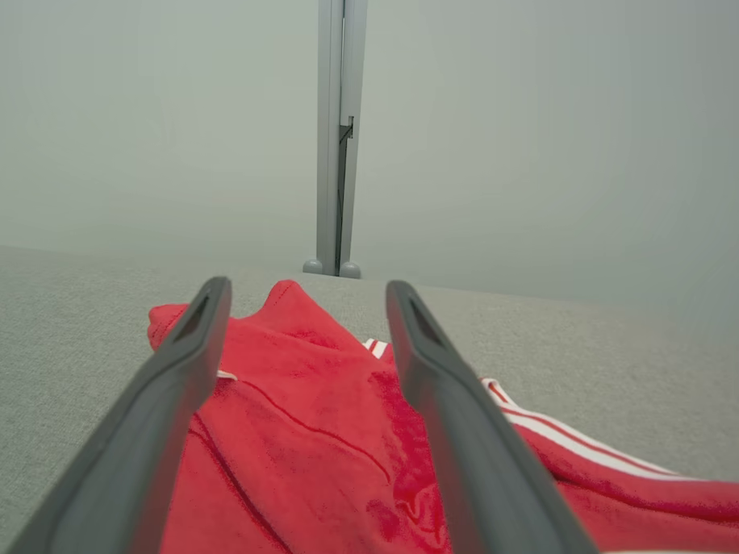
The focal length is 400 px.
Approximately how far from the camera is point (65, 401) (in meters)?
0.233

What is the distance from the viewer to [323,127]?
0.622 meters

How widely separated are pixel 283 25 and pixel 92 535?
65.7 centimetres

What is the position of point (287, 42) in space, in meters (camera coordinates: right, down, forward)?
(-0.121, -0.351, 0.567)

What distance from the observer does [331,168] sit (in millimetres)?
653

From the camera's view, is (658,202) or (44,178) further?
(44,178)

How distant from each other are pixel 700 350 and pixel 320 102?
1.788 feet

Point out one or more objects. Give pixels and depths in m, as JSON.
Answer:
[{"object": "garment", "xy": [299, 435], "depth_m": 0.183}]

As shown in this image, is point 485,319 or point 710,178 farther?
point 710,178

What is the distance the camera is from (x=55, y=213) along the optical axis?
729 mm

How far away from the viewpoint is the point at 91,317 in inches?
12.42

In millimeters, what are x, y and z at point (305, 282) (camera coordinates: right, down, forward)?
(-70, 6, 420)

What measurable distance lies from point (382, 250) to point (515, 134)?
0.895 ft

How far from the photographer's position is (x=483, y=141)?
614 mm

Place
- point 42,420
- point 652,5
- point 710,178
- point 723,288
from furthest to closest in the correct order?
1. point 723,288
2. point 710,178
3. point 652,5
4. point 42,420

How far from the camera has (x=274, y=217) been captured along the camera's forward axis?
0.697 metres

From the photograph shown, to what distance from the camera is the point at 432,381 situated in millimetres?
80

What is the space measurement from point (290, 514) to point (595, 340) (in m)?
0.311
